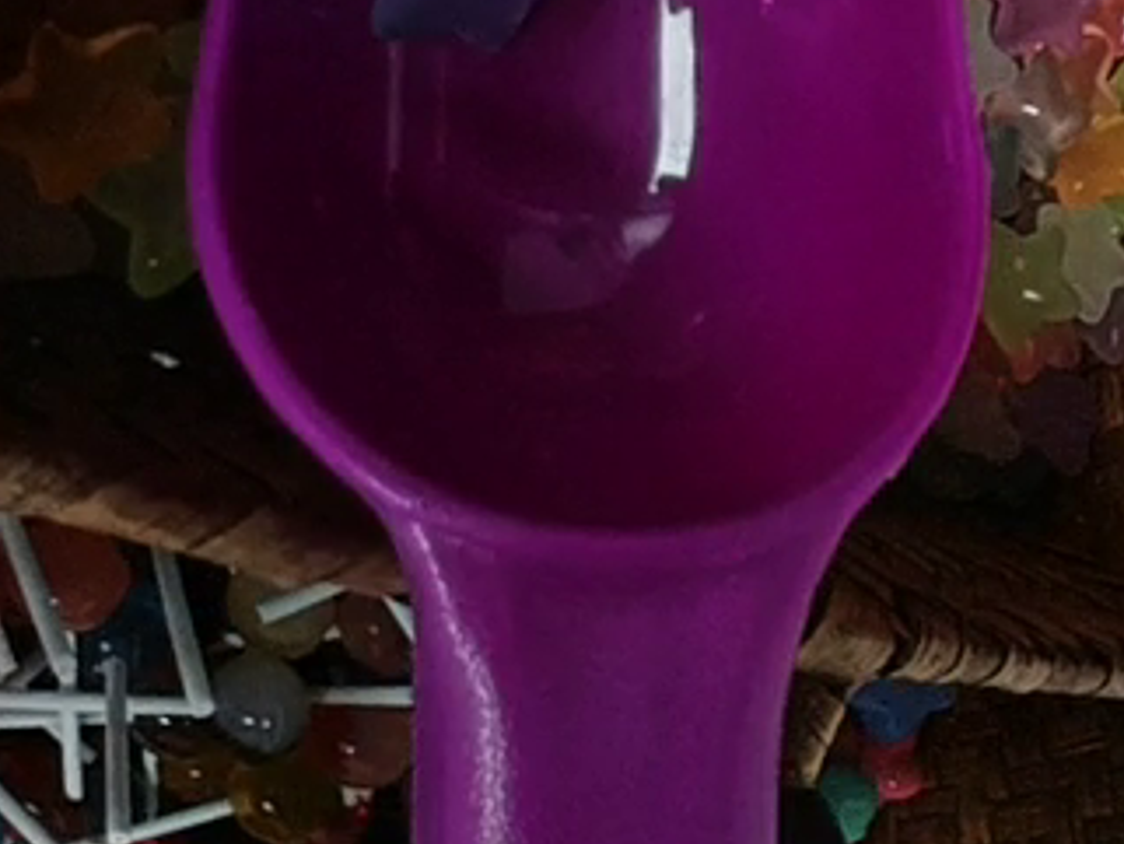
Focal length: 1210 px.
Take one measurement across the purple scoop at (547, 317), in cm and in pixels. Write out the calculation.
True size ≈ 4.8 cm
Endpoints: (240, 358), (983, 261)
Size in the image = sqrt((983 - 240)^2 + (358 - 261)^2) = 749 px
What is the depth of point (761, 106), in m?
0.100
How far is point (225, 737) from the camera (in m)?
0.152
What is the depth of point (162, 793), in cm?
15.0
